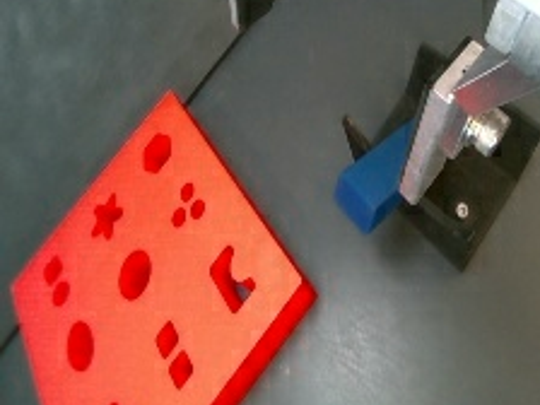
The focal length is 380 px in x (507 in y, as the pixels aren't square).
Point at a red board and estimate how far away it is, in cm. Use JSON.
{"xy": [165, 295], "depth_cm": 33.8}
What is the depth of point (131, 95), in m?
0.45
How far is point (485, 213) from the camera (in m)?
0.32
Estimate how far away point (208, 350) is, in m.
0.31
